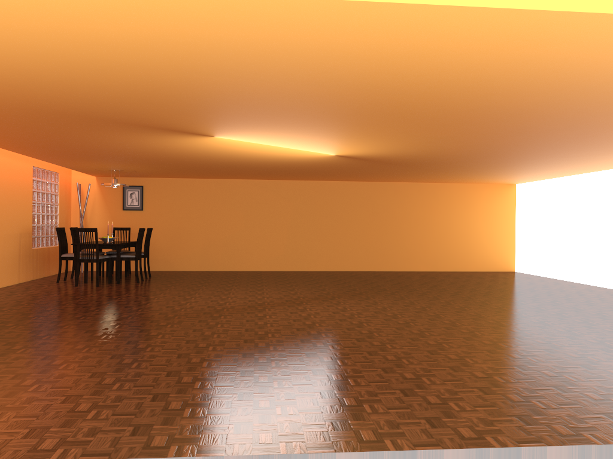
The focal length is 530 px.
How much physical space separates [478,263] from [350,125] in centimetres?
672

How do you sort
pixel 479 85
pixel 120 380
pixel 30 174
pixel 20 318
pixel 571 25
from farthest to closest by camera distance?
pixel 30 174 > pixel 20 318 > pixel 479 85 > pixel 120 380 > pixel 571 25

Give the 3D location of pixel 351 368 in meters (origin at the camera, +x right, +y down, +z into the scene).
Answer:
(0.27, 0.84, 3.21)

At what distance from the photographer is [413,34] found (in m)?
2.36

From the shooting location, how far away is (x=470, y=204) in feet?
33.9

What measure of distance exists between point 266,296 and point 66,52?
416 cm

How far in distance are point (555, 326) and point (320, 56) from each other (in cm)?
336

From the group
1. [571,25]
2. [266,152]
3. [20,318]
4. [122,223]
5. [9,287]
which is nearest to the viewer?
[571,25]

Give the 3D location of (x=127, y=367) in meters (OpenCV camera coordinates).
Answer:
(-1.07, 0.83, 3.18)

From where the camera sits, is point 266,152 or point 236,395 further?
point 266,152

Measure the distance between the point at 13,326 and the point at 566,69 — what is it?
4442 mm

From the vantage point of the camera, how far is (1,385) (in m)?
2.80

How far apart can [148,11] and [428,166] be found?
584 centimetres

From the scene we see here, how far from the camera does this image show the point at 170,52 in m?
2.64

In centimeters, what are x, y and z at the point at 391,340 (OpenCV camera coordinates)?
(64, 84, 401)

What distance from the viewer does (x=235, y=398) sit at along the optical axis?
104 inches

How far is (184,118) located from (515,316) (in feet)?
11.7

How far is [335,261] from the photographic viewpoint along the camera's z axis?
10.1 metres

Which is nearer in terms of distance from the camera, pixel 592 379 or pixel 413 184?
pixel 592 379

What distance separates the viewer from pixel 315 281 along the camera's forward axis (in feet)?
26.7

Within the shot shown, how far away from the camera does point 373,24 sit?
2238 millimetres

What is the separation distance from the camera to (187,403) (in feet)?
8.35

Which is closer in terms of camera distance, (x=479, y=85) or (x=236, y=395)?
(x=236, y=395)
